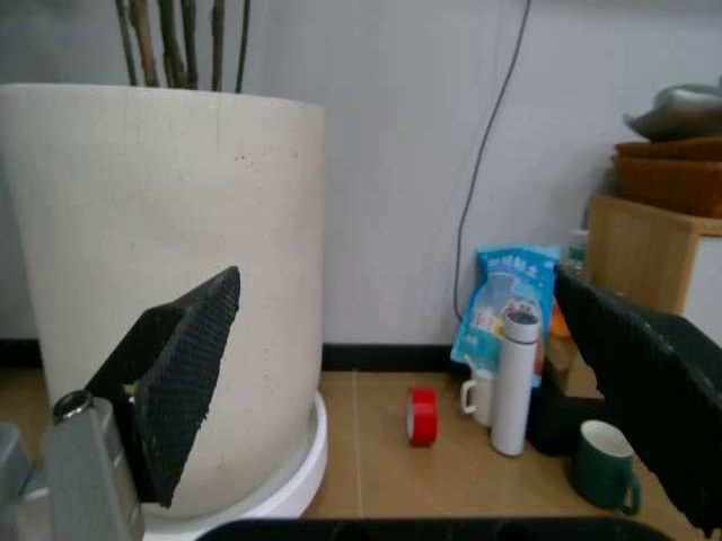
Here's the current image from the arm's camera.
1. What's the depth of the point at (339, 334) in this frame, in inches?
about 39 in
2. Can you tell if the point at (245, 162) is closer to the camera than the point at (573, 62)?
yes
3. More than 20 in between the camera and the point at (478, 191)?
yes
